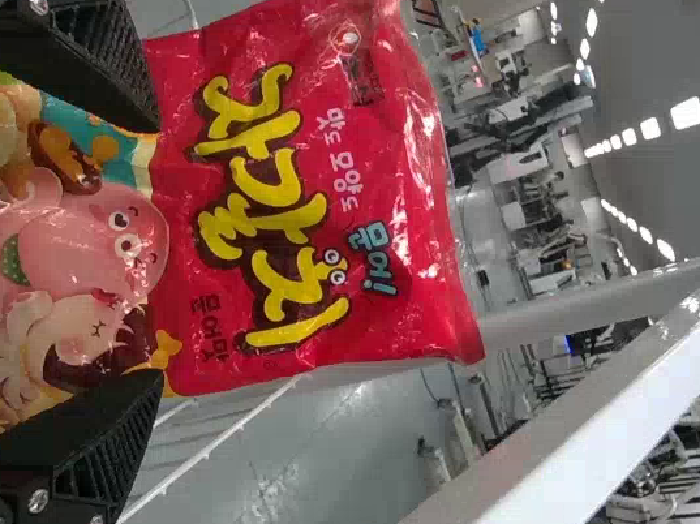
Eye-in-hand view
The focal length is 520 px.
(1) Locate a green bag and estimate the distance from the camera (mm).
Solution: No green bag in view, so I can't say.
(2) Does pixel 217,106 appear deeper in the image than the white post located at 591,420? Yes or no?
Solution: yes
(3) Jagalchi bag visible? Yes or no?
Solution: yes
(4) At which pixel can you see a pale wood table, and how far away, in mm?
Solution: The camera can't see the pale wood table from here.
